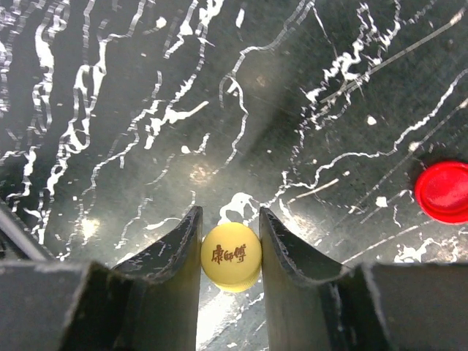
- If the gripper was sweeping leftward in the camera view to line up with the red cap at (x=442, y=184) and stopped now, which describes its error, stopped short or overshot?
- overshot
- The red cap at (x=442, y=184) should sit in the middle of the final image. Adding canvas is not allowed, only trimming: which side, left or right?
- left
